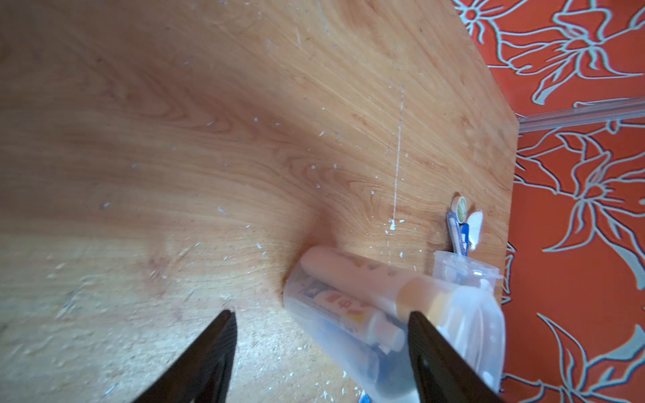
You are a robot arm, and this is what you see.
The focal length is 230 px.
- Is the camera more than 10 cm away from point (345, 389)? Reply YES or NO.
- YES.
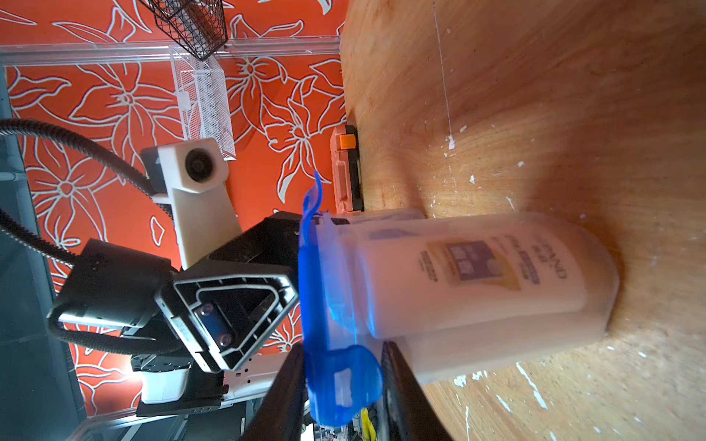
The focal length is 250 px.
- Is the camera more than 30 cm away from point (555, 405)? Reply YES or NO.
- NO.
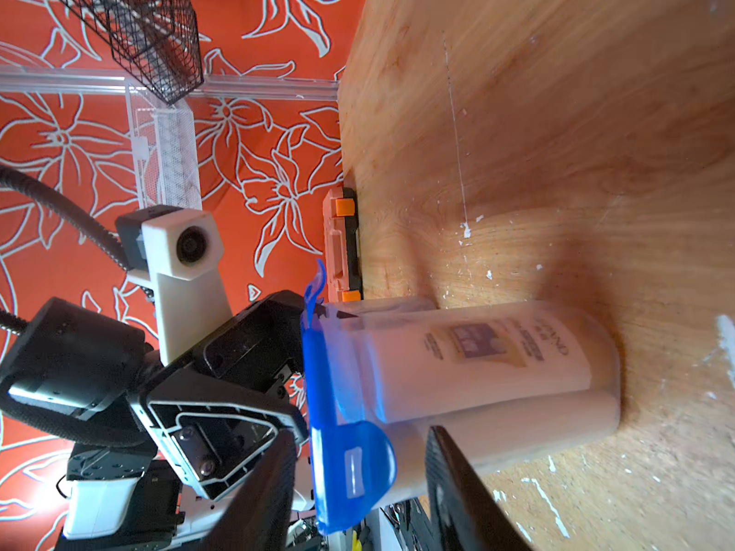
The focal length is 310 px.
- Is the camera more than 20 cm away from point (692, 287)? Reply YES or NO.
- NO.
